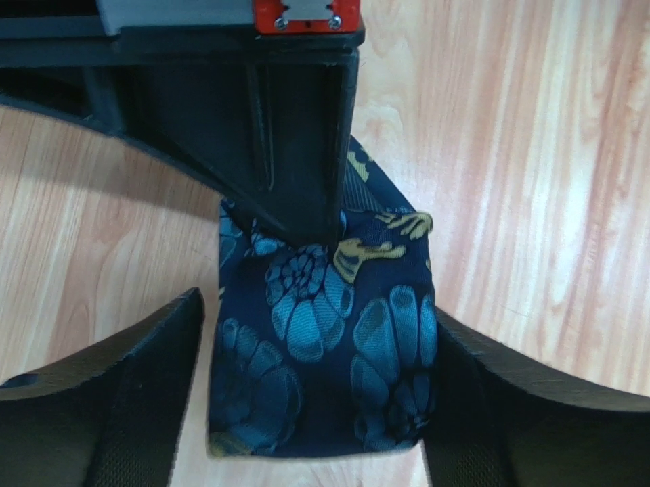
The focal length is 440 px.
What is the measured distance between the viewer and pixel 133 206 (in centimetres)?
16.4

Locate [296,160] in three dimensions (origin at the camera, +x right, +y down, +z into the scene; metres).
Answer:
(-0.008, -0.023, 0.120)

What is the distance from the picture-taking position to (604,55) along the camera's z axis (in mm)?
203

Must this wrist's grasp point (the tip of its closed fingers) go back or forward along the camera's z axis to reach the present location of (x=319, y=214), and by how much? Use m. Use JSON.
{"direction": "back", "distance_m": 0.023}

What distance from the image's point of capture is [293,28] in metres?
0.084

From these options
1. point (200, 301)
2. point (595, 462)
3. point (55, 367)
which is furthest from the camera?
point (200, 301)

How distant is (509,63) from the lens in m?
0.195

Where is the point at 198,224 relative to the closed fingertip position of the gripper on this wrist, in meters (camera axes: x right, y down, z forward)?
(-0.041, -0.028, 0.020)

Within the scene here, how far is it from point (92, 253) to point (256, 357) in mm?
89

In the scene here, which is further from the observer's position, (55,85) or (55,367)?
(55,85)

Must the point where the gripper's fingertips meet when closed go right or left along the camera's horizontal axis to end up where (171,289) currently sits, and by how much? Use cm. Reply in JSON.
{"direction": "left", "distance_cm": 5.1}

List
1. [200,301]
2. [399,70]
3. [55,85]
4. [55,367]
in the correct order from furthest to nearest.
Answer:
[399,70]
[200,301]
[55,85]
[55,367]

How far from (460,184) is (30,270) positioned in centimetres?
17.3

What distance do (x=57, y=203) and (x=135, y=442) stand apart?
10.8 cm

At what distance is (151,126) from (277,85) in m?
0.036

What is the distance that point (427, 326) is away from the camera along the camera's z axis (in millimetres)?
112

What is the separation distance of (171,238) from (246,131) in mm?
69

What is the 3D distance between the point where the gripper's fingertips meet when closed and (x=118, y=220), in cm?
7.8

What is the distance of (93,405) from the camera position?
0.238 ft

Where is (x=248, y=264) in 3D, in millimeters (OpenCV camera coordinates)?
(-23, 6, 128)

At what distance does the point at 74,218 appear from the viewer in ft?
0.526

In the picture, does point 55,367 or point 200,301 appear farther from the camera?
point 200,301

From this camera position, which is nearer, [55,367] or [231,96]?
[55,367]

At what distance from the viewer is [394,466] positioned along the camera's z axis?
0.593 feet

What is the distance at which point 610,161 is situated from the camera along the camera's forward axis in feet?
0.665

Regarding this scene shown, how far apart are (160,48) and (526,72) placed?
16.8cm

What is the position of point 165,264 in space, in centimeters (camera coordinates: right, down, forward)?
(-6.1, 0.8, 16.6)
